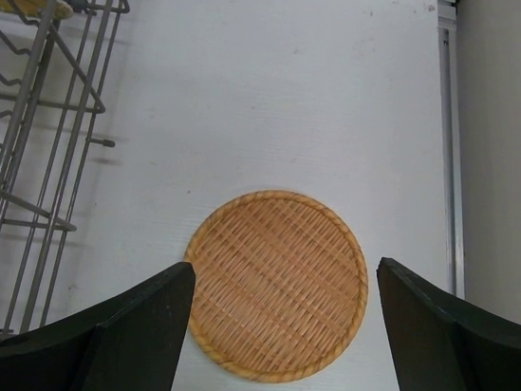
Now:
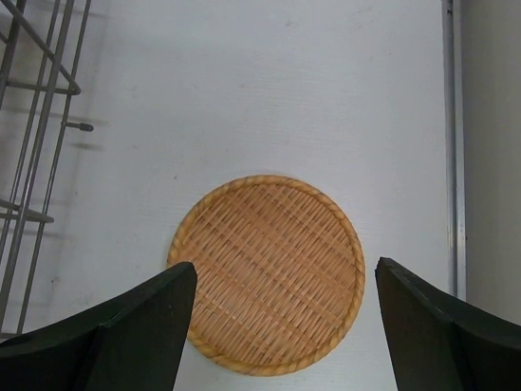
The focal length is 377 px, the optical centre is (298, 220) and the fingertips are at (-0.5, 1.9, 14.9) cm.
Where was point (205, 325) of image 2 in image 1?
[215, 332]
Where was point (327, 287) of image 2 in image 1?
[331, 298]
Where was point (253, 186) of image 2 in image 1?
[263, 200]
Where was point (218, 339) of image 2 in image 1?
[228, 346]
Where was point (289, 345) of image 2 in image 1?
[295, 353]
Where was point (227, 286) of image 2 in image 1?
[236, 295]
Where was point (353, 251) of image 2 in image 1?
[357, 263]
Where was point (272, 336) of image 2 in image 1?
[279, 344]
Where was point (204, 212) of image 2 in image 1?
[216, 224]
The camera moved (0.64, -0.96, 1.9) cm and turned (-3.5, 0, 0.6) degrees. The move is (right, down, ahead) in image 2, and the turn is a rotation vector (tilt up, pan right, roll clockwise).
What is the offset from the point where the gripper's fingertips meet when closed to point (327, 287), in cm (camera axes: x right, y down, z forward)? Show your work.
Match in image 1: (331, 298)
Lens distortion: small
Corrected for the turn = (331, 298) rotated by (3.5, 0, -0.6) degrees = (331, 274)
Parallax in y = 274 - 287 = -13 px
Pixels from centre = 274 - 220 = 54 px
Depth = (focal length · move down - pixels from centre · move ahead) / parallax = (377 · (-0.96) - 54 · 1.9) / (-13) = (-361.92 - 102.6) / (-13) = -464.52 / (-13) = 35.7 cm
Right of the camera = (x - centre x) · depth / focal length = (327 - 298) · 35.7 / 377 = 2.7 cm
Down from the camera = (y - centre y) · depth / focal length = (287 - 220) · 35.7 / 377 = 6.3 cm
From the fingertips = (right, down, depth) - fingertips = (2.7, 6.3, 35.7) - (-0.5, 1.9, 14.9) = (3.2, 4.4, 20.8) cm
Would closing now pinch that exact spot? no
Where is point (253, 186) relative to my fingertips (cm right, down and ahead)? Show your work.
Match in image 1: (263, 200)
Lens distortion: small
Corrected for the turn = (263, 200) rotated by (3.5, 0, -0.6) degrees = (262, 177)
Parallax in x = 262 - 253 = 9 px, too small to triangulate
Depth by eye ≈ 34.7 cm
Right of the camera = (x - centre x) · depth / focal length = (253 - 298) · 34.7 / 377 = -4.1 cm
Down from the camera = (y - centre y) · depth / focal length = (186 - 220) · 34.7 / 377 = -3.1 cm
From the fingertips = (right, down, depth) - fingertips = (-4.1, -3.1, 34.7) - (-0.5, 1.9, 14.9) = (-3.6, -5.0, 19.8) cm
Would closing now pinch that exact spot? no
